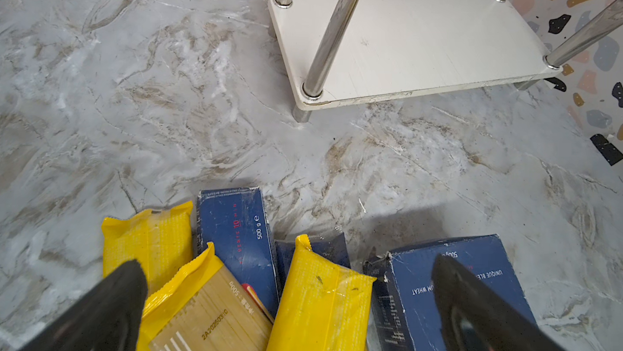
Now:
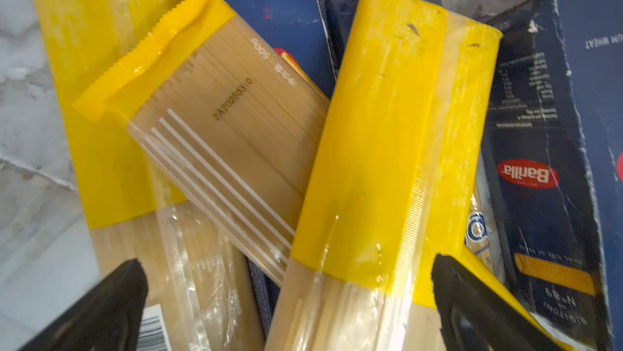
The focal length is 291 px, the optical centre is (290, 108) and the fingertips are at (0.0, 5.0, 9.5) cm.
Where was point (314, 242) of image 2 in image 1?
out of view
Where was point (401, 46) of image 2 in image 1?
[312, 291]
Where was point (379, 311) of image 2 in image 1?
out of view
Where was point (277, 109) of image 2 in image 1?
[241, 331]
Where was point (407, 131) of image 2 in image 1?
[315, 350]
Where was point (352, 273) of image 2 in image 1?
out of view
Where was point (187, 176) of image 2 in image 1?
out of view
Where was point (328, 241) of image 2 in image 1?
out of view
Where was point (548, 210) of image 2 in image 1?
out of view
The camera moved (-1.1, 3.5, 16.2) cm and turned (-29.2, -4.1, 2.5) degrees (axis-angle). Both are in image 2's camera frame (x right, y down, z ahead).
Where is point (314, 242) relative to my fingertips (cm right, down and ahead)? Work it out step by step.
Match in image 1: out of view, so can't triangulate
Depth ≈ 13.7 cm
Right of the camera ≈ 1.1 cm
Down from the camera ≈ 5.9 cm
Offset = (right, down, depth) - fingertips = (1.1, 5.9, 13.7) - (0.0, 5.0, 9.5) = (1.1, 0.9, 4.2) cm
If I closed now, would that point be between the fingertips? no
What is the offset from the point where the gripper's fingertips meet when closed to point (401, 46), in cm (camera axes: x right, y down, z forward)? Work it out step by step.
Match in image 1: (312, 291)
Lens distortion: small, but non-square pixels can throw off triangulation
Depth ≈ 15.1 cm
Right of the camera ≈ 5.8 cm
Down from the camera ≈ -3.0 cm
Offset = (right, down, depth) - fingertips = (5.8, -3.0, 15.1) - (0.0, 5.0, 9.5) = (5.8, -8.0, 5.6) cm
If I closed now, would that point be between the fingertips? no
